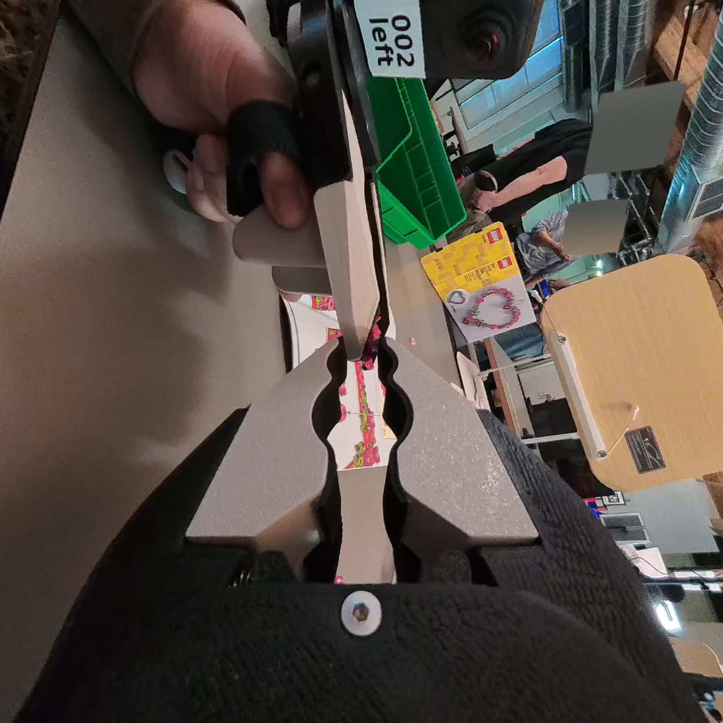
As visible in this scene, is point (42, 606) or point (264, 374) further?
point (264, 374)

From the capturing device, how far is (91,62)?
7.08 inches

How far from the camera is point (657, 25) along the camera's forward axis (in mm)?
4389

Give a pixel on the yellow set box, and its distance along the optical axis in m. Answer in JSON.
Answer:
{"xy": [479, 280], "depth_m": 0.621}

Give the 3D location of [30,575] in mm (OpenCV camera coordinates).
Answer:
(-99, 64, 103)

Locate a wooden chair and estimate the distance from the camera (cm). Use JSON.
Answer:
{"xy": [650, 370], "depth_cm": 53.9}

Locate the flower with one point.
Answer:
(374,339)

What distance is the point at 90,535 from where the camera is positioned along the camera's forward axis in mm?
117

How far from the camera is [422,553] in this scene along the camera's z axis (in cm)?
7.2

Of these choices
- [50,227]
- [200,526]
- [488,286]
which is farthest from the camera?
[488,286]

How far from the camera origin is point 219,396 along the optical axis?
0.18 metres

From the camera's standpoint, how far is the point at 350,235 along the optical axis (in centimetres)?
12.9

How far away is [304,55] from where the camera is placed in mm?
125

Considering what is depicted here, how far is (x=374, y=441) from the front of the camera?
29.2 cm

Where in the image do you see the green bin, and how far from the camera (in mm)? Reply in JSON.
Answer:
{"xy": [416, 173], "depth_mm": 521}

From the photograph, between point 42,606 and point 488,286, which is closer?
point 42,606

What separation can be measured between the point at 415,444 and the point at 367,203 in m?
0.13

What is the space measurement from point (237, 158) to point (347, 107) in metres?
0.05

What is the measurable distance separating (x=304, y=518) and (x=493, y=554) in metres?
0.04

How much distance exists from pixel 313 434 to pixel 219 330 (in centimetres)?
13.0

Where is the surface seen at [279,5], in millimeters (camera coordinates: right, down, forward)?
(-39, -168, 171)
